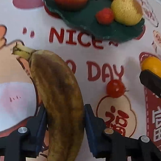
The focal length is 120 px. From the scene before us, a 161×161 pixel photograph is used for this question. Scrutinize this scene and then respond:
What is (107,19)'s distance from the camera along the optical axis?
7.61 inches

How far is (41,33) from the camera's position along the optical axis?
177 millimetres

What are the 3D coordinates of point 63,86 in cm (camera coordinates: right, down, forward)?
(-1.3, 0.4, 9.3)

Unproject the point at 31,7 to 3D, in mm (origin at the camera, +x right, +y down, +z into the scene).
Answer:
(-87, -137, 186)

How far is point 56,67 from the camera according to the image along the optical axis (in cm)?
9.2

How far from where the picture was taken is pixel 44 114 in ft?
0.319

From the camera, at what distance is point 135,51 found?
0.760 ft

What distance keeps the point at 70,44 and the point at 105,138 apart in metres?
0.150

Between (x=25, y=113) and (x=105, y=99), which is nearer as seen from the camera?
(x=25, y=113)

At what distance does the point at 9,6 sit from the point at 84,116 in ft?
0.753

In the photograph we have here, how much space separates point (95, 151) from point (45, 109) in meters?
0.056

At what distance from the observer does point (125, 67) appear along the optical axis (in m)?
0.210

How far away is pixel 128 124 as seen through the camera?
0.183m

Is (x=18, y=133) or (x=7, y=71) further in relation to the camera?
(x=7, y=71)

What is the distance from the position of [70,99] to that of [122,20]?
0.649 ft

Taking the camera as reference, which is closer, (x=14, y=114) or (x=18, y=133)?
(x=18, y=133)

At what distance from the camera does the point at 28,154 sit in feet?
0.203
